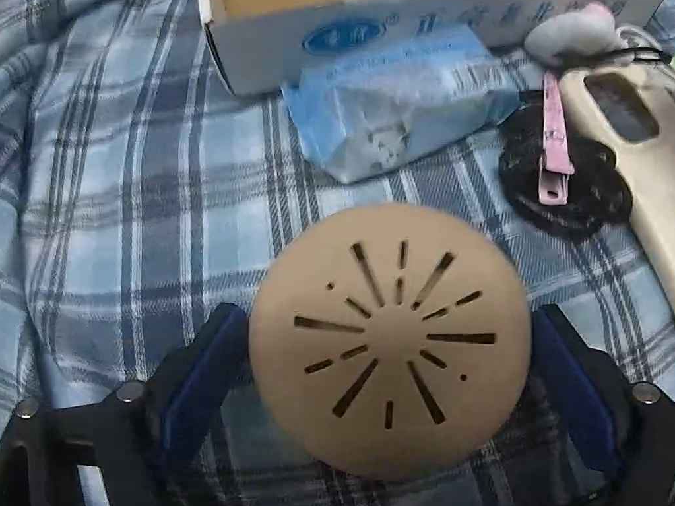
Would sliding the pink clip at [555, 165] rightward in the image start closing the horizontal gap to the blue tissue pack? Answer: no
If you cropped rows off the bottom of the photo one at a time, which of the pink clip or the tan round disc would disappear first? Answer: the tan round disc
If you guide a person sharing the camera's view toward the pink clip by clock directions, with 12 straight ahead, is it closer to 3 o'clock or 9 o'clock? Answer: 3 o'clock
On a centred gripper, which side is a bumper pad against the plaid cloth at [67, 185] least needed, left or right? Answer: right
In a coordinate system for this image where y increases upward, would the tan round disc get a higher y value than the pink clip? Answer: no
